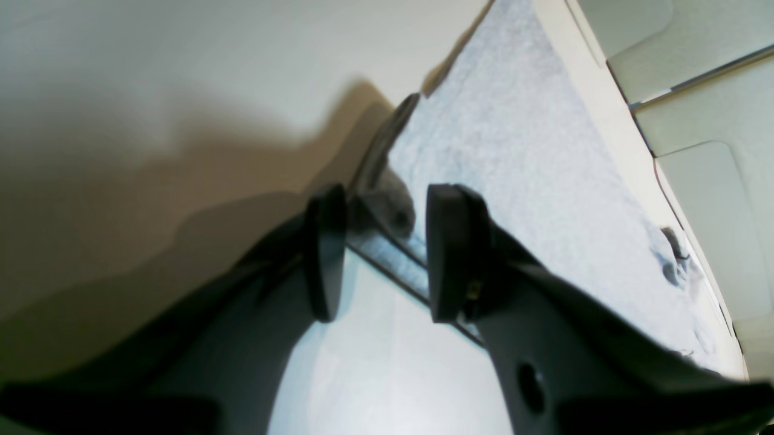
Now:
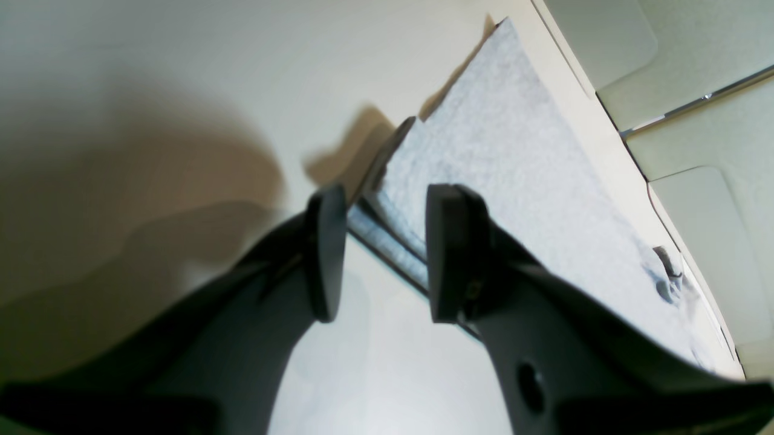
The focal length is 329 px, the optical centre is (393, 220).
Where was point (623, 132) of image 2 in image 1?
[632, 104]
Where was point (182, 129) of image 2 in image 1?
[114, 117]
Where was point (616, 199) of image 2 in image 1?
[625, 178]
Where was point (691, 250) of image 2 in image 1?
[694, 228]
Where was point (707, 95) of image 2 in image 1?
[719, 68]
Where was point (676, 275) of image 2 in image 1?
[683, 257]
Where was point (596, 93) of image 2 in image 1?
[607, 61]
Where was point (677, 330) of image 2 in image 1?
[682, 313]
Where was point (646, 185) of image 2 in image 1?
[653, 161]
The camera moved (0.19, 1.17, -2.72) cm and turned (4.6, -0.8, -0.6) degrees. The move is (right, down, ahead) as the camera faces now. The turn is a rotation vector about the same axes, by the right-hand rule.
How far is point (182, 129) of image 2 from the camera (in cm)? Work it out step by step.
In image 1: (114, 117)
Lens distortion: small
With the camera's turn undone = (114, 117) rotated by (-4.6, 0.8, 0.6) degrees = (129, 144)
Parallax in x = 129 - 182 = -53 px
Pixels from centre = 129 - 393 = -264 px
Depth = (focal length * move right - pixels from centre * move ahead) / parallax = (329 * 0.19 - (-264) * (-2.72)) / (-53) = (62.51 - 718.08) / (-53) = -655.57 / (-53) = 12.4 cm
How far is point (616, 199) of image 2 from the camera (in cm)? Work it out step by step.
In image 1: (625, 178)
Lens distortion: small
With the camera's turn undone = (625, 178) rotated by (-4.6, 0.8, 0.6) degrees = (631, 207)
Parallax in x = 631 - 616 = 15 px
Pixels from centre = 631 - 393 = 238 px
Depth = (focal length * move right - pixels from centre * move ahead) / parallax = (329 * 0.19 - 238 * (-2.72)) / 15 = (62.51 - (-647.36)) / 15 = 709.87 / 15 = 47.3 cm
